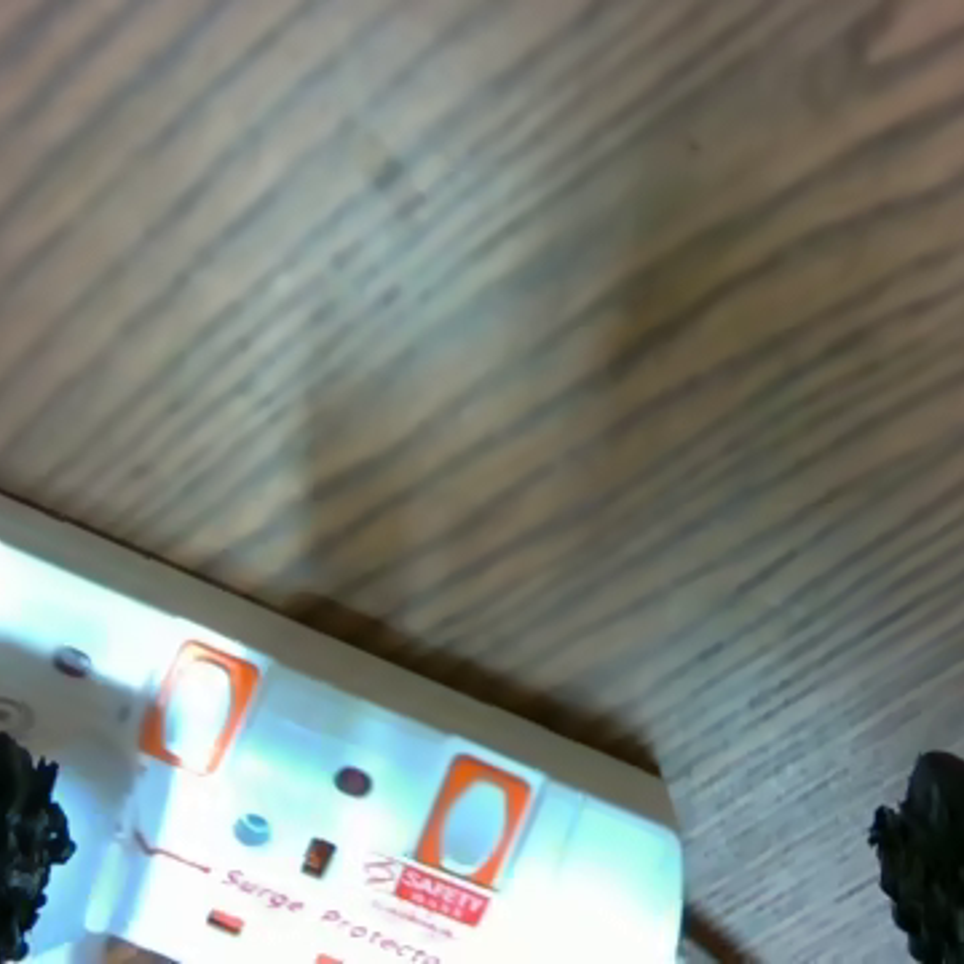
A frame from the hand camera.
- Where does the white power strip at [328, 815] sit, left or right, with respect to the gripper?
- It's left for the white power strip at [328, 815].
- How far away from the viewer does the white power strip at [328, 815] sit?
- I'd estimate 156 mm.
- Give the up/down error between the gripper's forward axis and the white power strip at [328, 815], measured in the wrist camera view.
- Target offset 49 mm down.
